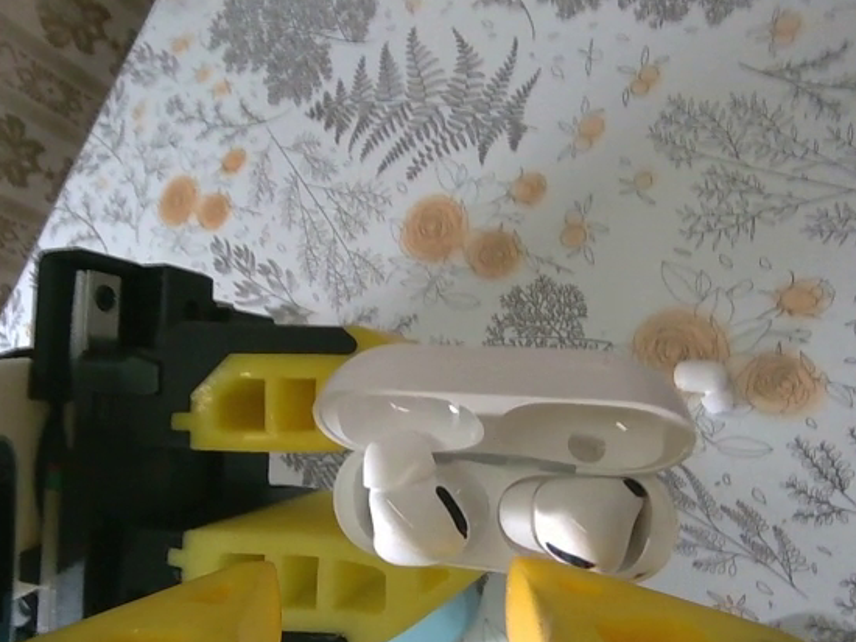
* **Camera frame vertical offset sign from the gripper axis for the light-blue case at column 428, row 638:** Down.
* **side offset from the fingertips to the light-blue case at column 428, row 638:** Right 20 mm.
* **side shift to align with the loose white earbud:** Right 139 mm.
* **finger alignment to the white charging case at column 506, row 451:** Right 19 mm, up 15 mm.
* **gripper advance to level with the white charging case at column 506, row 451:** 15 mm.
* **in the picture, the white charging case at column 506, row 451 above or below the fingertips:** Above.
